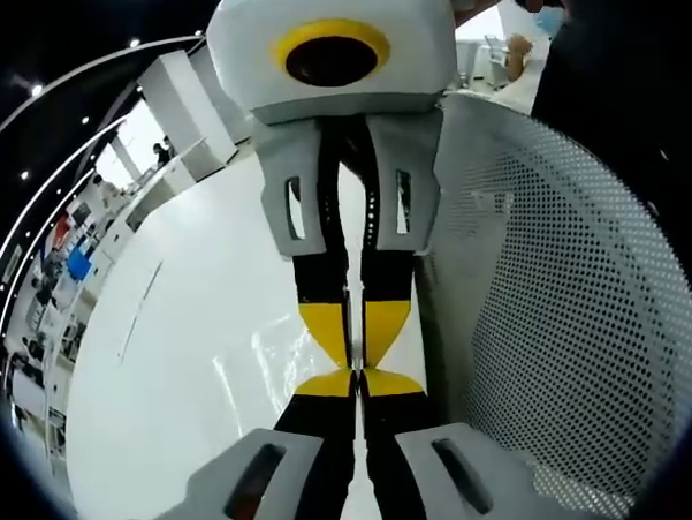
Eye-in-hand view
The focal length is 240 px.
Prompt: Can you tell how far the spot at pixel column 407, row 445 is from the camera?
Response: Somewhere near 2.0 inches.

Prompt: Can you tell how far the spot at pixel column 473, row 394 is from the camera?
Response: Somewhere near 6.1 inches.

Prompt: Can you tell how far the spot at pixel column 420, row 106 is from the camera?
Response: Somewhere near 2.9 inches.

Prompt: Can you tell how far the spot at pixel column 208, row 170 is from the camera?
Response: Somewhere near 131.0 inches.

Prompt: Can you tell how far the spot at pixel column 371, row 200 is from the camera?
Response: Somewhere near 4.2 inches.

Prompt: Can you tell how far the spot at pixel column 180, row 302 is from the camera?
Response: Somewhere near 13.9 inches.

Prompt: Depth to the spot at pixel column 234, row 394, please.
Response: I'd say 8.5 inches.

